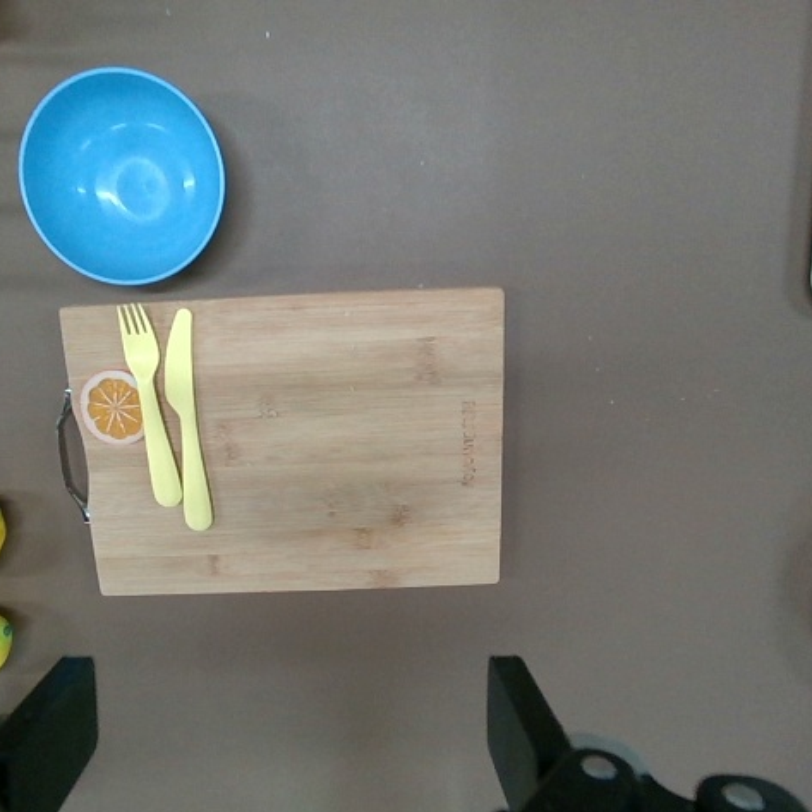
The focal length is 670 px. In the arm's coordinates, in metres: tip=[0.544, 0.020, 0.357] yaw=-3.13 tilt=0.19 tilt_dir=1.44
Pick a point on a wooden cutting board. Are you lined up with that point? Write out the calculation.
Wooden cutting board: at (351, 407)
Where the gripper would land: (333, 374)
Gap right in the picture ≈ 0.013 m
Gap up in the picture ≈ -0.026 m
Picture right, in the arm's axes = (cos(yaw), sin(yaw)) = (cos(-3.13), sin(-3.13)) = (-1.000, -0.012)
Picture up, in the arm's axes = (-sin(yaw), cos(yaw)) = (0.012, -1.000)
Move = gap right * picture right + gap up * picture up = 0.013 * (-1.000, -0.012) + (-0.026) * (0.012, -1.000) = (-0.013, 0.026) m
New position = tip + move = (0.544, 0.020) + (-0.013, 0.026) = (0.531, 0.046) m
Distance to move = sqrt((-0.013)^2 + 0.026^2) = 0.029 m
Lined up (within 0.02 m)? 0.029 >= 0.02, so no
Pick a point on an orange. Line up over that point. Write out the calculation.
Orange: at (110, 393)
Where the gripper would land: (333, 374)
Gap right in the picture ≈ -0.169 m
Gap up in the picture ≈ -0.012 m
Picture right, in the arm's axes = (cos(yaw), sin(yaw)) = (cos(-3.13), sin(-3.13)) = (-1.000, -0.012)
Picture up, in the arm's axes = (-sin(yaw), cos(yaw)) = (0.012, -1.000)
Move = gap right * picture right + gap up * picture up = -0.169 * (-1.000, -0.012) + (-0.012) * (0.012, -1.000) = (0.169, 0.014) m
New position = tip + move = (0.544, 0.020) + (0.169, 0.014) = (0.713, 0.034) m
Distance to move = sqrt(0.169^2 + 0.014^2) = 0.170 m
Lined up already (within 0.02 m)? 0.170 >= 0.02, so no
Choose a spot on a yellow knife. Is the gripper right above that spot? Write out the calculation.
Yellow knife: at (179, 351)
Where the gripper would land: (333, 374)
Gap right in the picture ≈ -0.115 m
Gap up in the picture ≈ 0.019 m
Picture right, in the arm's axes = (cos(yaw), sin(yaw)) = (cos(-3.13), sin(-3.13)) = (-1.000, -0.012)
Picture up, in the arm's axes = (-sin(yaw), cos(yaw)) = (0.012, -1.000)
Move = gap right * picture right + gap up * picture up = -0.115 * (-1.000, -0.012) + 0.019 * (0.012, -1.000) = (0.115, -0.018) m
New position = tip + move = (0.544, 0.020) + (0.115, -0.018) = (0.659, 0.002) m
Distance to move = sqrt(0.115^2 + (-0.018)^2) = 0.116 m
Lined up (within 0.02 m)? 0.116 >= 0.02, so no
